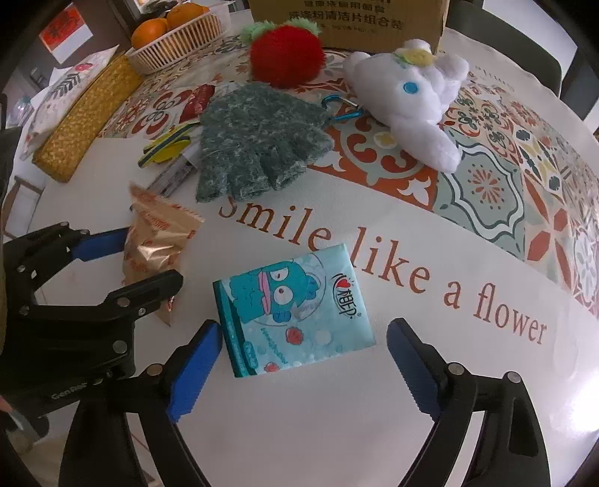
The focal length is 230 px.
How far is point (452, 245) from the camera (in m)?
0.128
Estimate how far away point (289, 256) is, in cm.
13.9
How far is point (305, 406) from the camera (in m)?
0.114
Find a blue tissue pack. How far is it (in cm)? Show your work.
Position in the image: (295, 311)
Opposite edges: (277, 262), (307, 364)
Size in the image = √((307 − 277)² + (364 − 262)²) = 106 px
Actual size ≈ 5.0 cm
Distance from the camera = focal length × actual size ÷ size in the image = 230 × 5.0 ÷ 106 = 10.8 cm
